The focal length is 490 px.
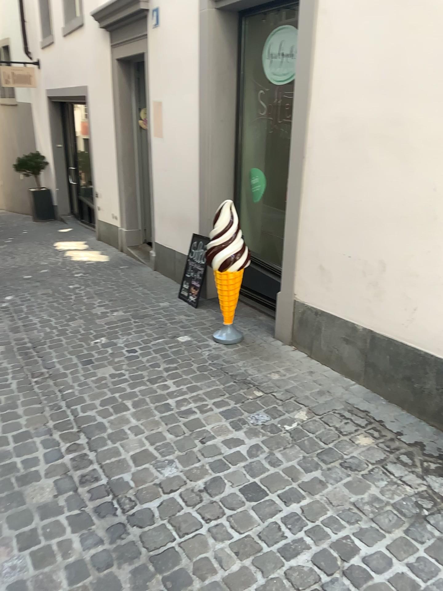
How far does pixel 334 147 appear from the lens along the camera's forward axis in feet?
8.54

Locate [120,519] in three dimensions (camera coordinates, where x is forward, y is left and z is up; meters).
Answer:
(1.82, 0.38, -0.83)

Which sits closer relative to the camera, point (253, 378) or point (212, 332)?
point (253, 378)

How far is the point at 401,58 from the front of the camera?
214 centimetres

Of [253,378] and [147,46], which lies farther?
[147,46]

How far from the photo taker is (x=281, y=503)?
186 centimetres

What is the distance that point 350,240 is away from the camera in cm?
260

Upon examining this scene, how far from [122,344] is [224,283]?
0.82 meters

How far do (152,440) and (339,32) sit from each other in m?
2.19

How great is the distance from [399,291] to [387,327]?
0.21 metres

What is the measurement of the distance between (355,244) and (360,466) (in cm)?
111

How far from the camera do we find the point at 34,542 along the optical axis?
67.8 inches

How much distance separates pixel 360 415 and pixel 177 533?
1082 millimetres

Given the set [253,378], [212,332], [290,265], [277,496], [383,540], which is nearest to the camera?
[383,540]

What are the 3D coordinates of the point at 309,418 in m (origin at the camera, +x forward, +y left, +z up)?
(2.40, -0.42, -0.60)

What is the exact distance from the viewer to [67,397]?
8.76 ft

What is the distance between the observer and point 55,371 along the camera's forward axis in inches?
118

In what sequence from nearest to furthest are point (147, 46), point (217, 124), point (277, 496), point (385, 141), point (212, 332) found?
point (277, 496), point (385, 141), point (212, 332), point (217, 124), point (147, 46)

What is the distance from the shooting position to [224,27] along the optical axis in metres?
3.70

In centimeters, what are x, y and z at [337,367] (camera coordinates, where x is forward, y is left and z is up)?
(285, -66, -42)

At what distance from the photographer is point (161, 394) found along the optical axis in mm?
2674

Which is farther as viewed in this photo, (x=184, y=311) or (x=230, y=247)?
(x=184, y=311)

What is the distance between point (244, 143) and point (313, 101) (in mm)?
1471
